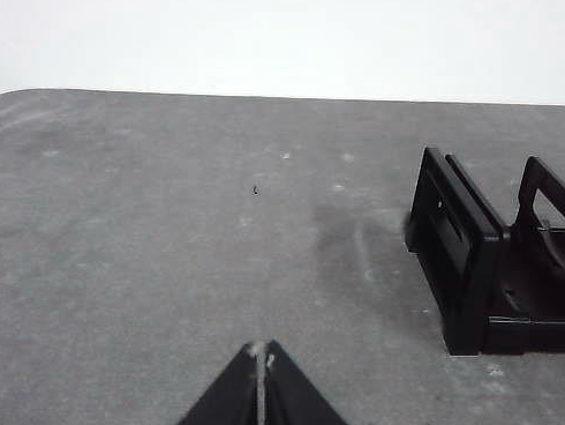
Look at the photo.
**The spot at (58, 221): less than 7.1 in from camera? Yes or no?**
no

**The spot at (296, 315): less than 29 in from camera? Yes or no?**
yes

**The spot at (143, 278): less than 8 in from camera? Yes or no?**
no

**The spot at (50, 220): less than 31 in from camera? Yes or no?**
yes

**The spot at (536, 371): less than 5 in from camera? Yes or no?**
no

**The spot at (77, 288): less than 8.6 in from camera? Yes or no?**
no

